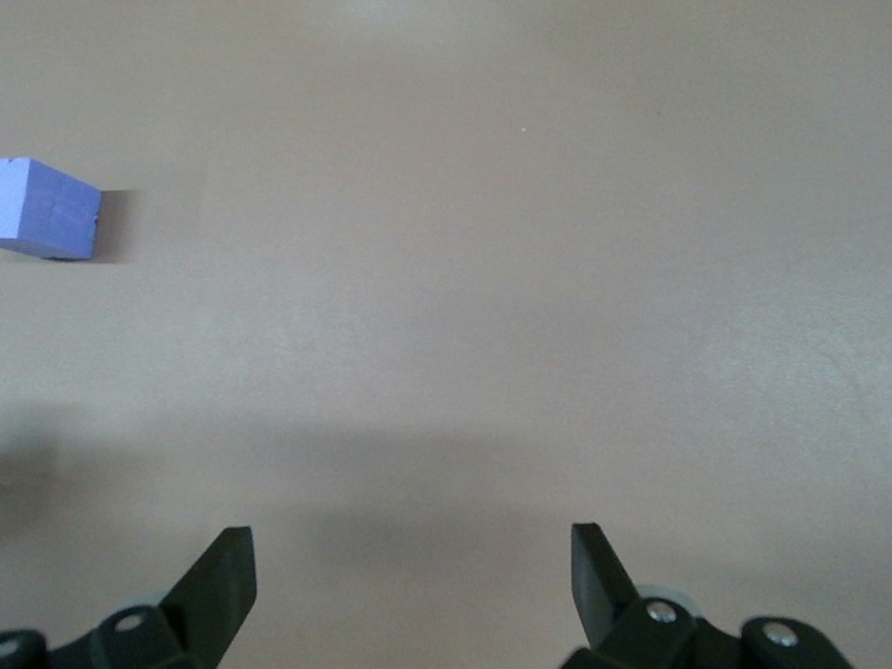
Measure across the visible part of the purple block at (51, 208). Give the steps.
Physical size ≈ 7.0 cm
Opposite edges: (51, 167), (51, 258)
Apparent size = 258 − 167 = 91 px
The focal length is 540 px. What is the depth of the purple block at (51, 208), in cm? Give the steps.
Depth = focal length × physical size / apparent size = 540 × 7.0 / 91 = 41.5 cm
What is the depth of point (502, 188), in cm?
34.5
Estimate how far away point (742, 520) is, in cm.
28.6
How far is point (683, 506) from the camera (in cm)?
29.5
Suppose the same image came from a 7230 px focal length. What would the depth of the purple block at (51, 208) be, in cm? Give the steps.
Depth = focal length × physical size / apparent size = 7230 × 7.0 / 91 = 556.2 cm
